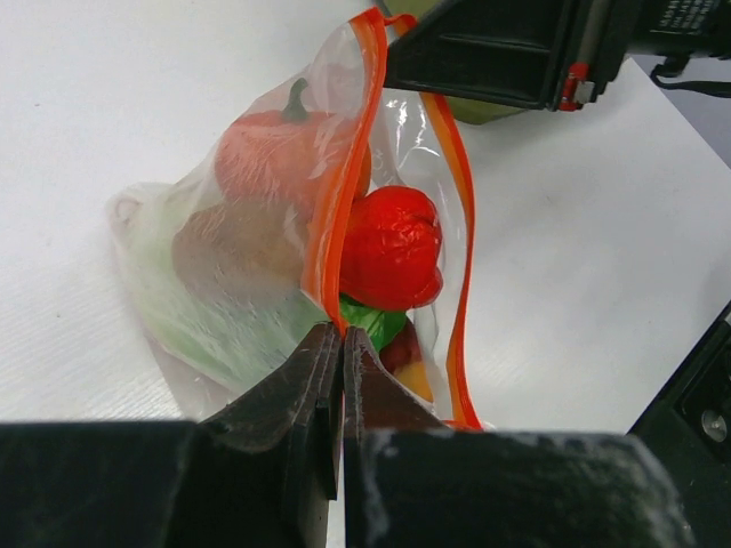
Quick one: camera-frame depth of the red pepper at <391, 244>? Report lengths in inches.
About 7.0 inches.

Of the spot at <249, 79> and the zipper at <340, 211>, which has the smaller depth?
The zipper at <340, 211>.

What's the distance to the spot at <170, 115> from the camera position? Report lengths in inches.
About 16.4 inches.

